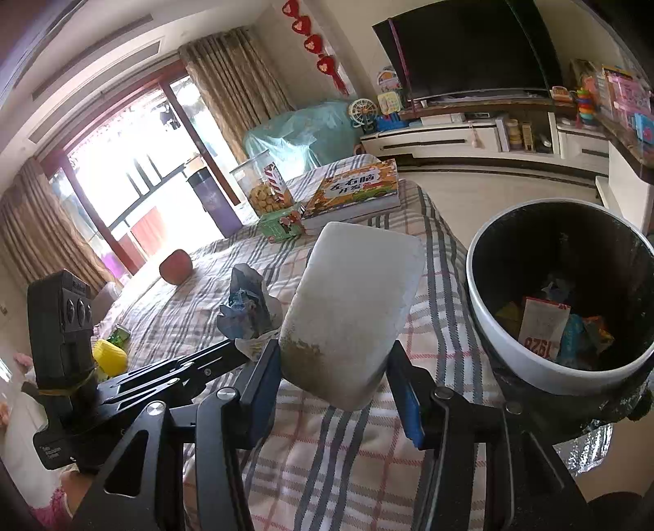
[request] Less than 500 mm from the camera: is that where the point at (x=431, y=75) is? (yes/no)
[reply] No.
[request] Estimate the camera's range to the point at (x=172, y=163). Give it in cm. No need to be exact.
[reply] 290 cm.
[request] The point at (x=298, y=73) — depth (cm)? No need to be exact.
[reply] 203 cm.
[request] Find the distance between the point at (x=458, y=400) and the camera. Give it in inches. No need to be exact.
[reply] 3 in.
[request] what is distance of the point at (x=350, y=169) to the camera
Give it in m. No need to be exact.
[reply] 0.59 m.
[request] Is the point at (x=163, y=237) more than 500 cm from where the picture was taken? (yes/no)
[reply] No.
